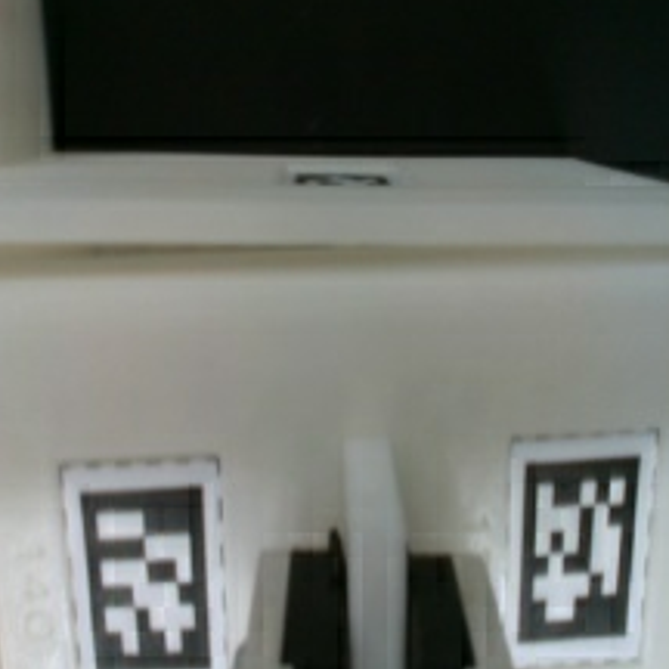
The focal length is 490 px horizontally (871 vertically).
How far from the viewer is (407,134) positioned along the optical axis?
12.8 centimetres

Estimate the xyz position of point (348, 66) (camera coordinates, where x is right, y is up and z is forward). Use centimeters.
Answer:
(0.4, 3.9, 12.5)

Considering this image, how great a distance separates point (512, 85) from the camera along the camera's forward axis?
12.7cm

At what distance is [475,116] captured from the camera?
128 mm

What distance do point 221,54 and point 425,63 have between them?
5.2 cm

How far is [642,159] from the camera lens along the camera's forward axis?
0.13 meters

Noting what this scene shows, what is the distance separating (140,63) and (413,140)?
7.0 cm

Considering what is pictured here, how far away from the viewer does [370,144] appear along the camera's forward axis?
128 mm

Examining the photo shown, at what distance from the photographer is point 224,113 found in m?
0.12

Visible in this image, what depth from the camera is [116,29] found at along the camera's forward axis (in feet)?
0.40

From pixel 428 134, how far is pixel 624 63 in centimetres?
5.3

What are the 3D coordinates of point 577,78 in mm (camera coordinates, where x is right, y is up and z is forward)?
(64, 38, 128)

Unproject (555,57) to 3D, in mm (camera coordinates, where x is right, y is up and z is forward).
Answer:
(58, 41, 127)

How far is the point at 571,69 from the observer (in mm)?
128

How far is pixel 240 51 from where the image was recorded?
0.12m

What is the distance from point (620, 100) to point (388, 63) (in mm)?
63
